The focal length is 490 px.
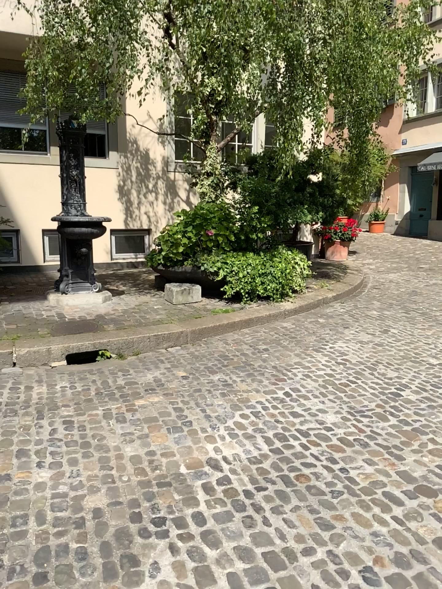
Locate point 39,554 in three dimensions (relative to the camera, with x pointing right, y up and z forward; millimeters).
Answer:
(-704, -1009, 1895)

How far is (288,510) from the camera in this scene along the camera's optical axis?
2207 mm

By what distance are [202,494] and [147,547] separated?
1.37 feet

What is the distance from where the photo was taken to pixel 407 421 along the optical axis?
3.13 m

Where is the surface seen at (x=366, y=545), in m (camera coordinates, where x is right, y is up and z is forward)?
(0.59, -1.03, 2.00)

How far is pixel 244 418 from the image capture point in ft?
10.2

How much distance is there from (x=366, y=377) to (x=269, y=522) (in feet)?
6.70

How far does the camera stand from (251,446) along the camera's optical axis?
277cm

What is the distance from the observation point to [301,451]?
273 centimetres

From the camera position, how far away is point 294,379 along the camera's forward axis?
151 inches

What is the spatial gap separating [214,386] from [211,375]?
262 millimetres

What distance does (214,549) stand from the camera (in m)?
1.96

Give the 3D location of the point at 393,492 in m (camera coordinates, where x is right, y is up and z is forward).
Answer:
(0.82, -0.96, 2.36)

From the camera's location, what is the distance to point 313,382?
3781 millimetres

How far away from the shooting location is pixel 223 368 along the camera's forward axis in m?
4.09
